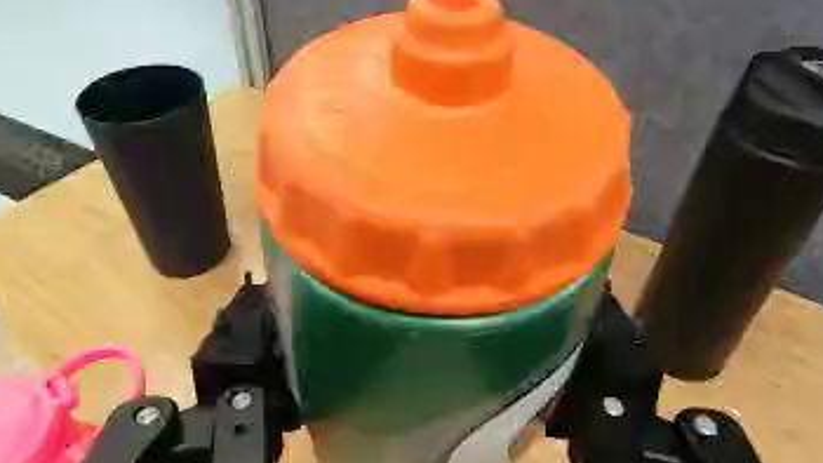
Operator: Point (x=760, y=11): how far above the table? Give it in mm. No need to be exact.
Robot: 222
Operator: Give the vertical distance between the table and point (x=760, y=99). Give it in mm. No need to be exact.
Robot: 232
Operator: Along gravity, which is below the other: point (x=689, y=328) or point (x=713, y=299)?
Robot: point (x=689, y=328)
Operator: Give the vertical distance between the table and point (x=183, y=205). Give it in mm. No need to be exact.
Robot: 83
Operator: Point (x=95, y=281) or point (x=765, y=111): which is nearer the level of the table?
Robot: point (x=95, y=281)
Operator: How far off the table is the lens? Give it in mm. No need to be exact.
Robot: 390
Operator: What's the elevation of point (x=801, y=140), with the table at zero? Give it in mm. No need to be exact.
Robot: 222
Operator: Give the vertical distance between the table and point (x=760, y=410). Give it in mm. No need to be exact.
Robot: 0
